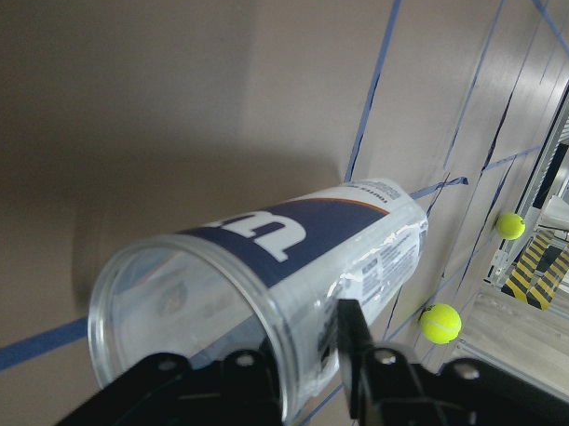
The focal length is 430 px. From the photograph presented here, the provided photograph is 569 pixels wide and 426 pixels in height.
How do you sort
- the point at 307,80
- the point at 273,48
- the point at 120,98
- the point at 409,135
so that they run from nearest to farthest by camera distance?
the point at 120,98 → the point at 273,48 → the point at 307,80 → the point at 409,135

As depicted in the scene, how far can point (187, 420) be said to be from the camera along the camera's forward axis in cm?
9.4

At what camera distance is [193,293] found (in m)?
0.183

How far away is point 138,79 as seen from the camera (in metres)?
0.166

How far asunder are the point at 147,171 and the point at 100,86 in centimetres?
4.3

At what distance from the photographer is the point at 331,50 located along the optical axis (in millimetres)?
263

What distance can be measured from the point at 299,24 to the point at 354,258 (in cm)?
13.5

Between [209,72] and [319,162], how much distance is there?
0.125 metres

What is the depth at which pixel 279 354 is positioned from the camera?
12.7cm

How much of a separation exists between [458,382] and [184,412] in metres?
0.066

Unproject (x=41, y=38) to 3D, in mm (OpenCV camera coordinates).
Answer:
(-77, -55, 136)

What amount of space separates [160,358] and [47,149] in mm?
89

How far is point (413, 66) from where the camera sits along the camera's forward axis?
0.359 m

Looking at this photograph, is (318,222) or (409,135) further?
(409,135)

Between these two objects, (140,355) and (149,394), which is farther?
(140,355)

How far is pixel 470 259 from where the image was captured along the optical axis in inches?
35.23

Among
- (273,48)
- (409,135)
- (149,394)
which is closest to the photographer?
(149,394)

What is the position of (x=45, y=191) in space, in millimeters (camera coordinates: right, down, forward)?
(-87, -8, 156)

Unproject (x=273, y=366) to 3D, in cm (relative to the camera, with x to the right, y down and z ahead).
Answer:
(-0.3, 4.4, 12.5)

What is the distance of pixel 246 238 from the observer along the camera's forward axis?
5.85 inches

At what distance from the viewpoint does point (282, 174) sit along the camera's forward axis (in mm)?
270

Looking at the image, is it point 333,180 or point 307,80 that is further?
point 333,180

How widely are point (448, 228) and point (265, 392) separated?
1.998ft
